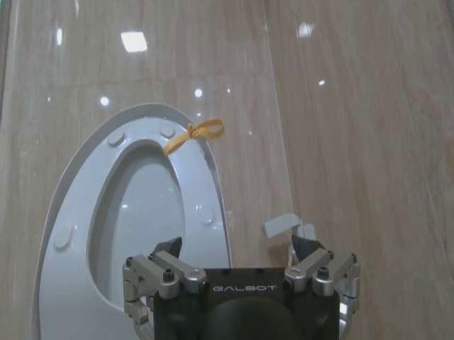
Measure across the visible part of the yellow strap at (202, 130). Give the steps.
Physical span: about 14.3 cm
Edges: (167, 143), (222, 123)
Apparent span = sqrt((222 - 167)^2 + (143 - 123)^2) = 59 px
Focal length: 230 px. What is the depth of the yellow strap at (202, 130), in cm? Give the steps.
Distance from the camera = focal length * physical span / apparent span = 230 * 14.3 / 59 = 55.7 cm
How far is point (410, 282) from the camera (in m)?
0.36
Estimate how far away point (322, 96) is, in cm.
59.4
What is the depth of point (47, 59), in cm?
87.5
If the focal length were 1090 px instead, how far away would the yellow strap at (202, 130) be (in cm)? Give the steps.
Distance from the camera = focal length * physical span / apparent span = 1090 * 14.3 / 59 = 264.2 cm
